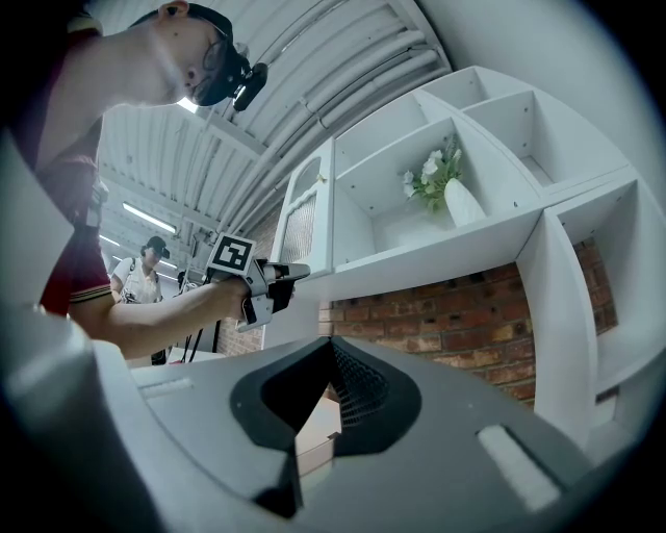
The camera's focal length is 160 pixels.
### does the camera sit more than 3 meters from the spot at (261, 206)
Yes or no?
No

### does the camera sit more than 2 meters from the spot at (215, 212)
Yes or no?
Yes

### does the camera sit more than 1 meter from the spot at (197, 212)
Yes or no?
Yes

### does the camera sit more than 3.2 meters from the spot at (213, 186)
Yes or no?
No

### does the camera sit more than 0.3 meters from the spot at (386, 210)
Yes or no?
Yes

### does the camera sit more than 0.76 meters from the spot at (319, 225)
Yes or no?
No

